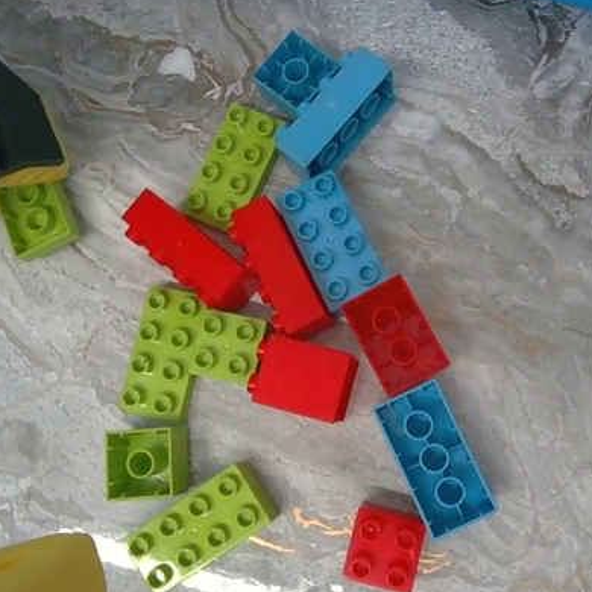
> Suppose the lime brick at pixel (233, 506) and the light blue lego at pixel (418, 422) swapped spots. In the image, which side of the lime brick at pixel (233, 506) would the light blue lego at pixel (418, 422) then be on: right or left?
left
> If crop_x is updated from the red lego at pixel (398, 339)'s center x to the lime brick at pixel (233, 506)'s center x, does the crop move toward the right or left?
left
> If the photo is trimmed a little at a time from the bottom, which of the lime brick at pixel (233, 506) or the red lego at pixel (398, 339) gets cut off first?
the lime brick
